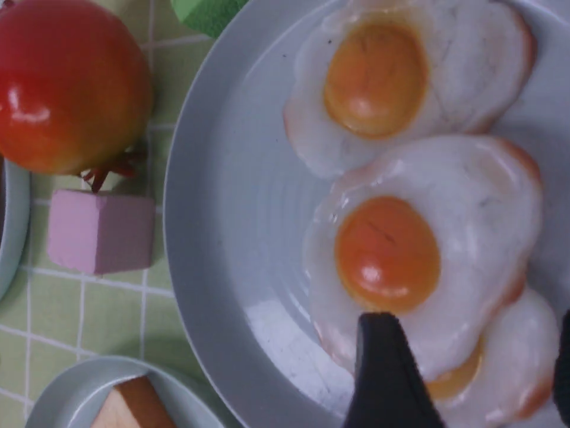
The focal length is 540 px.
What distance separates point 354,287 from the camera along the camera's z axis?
0.189 meters

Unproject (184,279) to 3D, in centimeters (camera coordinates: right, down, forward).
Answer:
(-4.5, 2.9, 24.2)

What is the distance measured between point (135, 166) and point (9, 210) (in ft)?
0.308

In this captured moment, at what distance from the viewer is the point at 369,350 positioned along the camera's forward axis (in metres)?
0.100

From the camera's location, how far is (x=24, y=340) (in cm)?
33.1

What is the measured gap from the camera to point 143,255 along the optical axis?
269 mm

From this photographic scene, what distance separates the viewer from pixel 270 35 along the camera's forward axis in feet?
0.726

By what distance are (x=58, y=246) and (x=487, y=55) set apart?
0.201m

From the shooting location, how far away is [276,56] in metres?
0.223

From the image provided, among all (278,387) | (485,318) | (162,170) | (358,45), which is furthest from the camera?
(162,170)

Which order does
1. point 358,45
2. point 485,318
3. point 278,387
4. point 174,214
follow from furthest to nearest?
1. point 174,214
2. point 278,387
3. point 358,45
4. point 485,318

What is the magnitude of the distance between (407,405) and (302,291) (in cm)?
13.6

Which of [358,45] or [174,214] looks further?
[174,214]

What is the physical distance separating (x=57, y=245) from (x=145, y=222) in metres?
0.043

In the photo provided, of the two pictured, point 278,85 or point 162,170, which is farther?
point 162,170

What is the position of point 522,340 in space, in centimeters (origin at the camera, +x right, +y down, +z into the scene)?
(7.2, 3.9, 16.8)

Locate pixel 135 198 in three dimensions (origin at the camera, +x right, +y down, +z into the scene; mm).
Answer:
(-72, -8, 258)

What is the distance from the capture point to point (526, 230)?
166 millimetres

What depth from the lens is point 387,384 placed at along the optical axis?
8.9cm

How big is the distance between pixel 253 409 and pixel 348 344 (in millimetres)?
53

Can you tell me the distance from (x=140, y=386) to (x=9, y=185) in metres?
0.144

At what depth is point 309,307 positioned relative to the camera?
212mm

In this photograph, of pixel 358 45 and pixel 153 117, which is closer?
pixel 358 45
